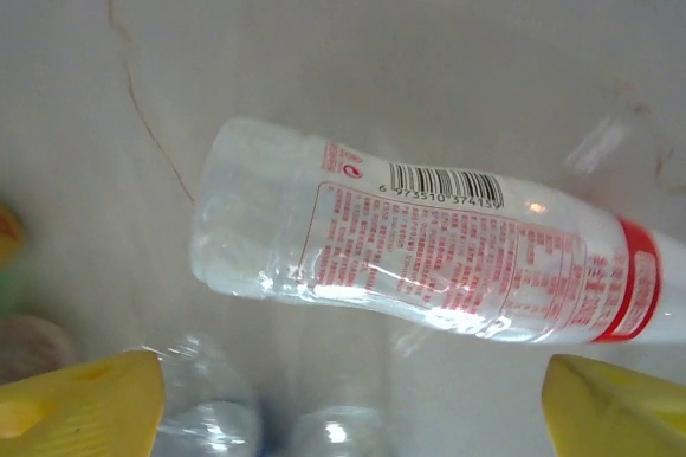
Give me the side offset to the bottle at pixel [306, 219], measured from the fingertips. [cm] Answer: Left by 1.3 centimetres
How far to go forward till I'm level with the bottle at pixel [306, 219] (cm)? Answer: 4.1 centimetres
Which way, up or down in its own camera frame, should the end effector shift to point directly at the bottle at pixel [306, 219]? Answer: Up
